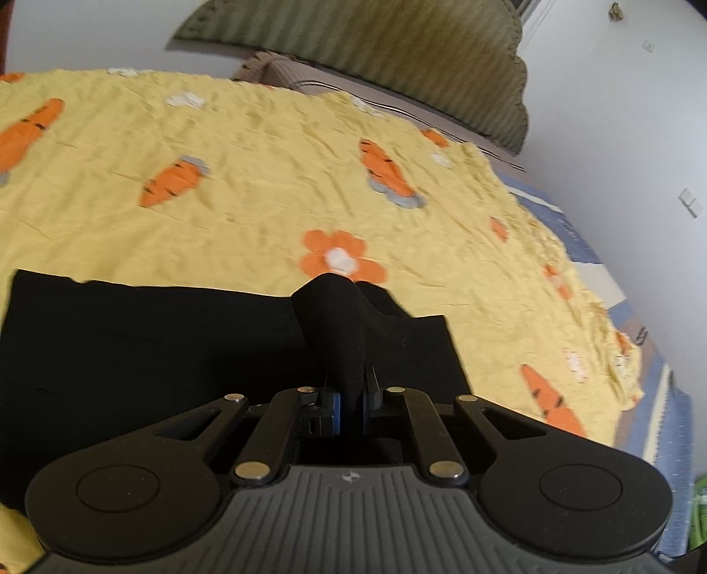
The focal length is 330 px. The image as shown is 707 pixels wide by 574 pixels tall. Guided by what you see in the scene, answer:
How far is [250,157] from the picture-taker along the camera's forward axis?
38.9 cm

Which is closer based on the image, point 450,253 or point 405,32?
point 450,253

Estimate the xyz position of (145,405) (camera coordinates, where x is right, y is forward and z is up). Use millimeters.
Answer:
(-117, 155, -63)

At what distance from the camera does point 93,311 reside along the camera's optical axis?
0.574ft

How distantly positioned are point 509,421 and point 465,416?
13mm

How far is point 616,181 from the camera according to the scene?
152.3 centimetres

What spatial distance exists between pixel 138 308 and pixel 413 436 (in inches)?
8.09

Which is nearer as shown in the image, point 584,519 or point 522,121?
point 584,519

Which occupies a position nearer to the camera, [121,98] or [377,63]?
[121,98]

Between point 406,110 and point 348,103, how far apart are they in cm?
54.9

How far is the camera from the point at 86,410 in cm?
13.2

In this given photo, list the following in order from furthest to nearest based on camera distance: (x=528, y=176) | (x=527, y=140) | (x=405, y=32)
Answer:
1. (x=527, y=140)
2. (x=528, y=176)
3. (x=405, y=32)

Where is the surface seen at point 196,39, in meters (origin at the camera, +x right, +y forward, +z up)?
(-0.547, 0.819, 0.906)

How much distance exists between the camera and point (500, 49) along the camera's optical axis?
125.3cm

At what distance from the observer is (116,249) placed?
225mm

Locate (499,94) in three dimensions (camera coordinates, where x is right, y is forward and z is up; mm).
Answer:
(858, 1523, 1160)

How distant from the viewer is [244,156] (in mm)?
385

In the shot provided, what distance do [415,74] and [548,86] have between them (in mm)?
1147

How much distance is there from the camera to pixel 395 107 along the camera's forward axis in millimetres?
1096

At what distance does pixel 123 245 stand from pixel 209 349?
126 millimetres

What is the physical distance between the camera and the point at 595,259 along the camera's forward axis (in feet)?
4.174

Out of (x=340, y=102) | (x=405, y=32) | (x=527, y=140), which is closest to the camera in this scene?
(x=340, y=102)

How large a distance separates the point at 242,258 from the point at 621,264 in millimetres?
2193
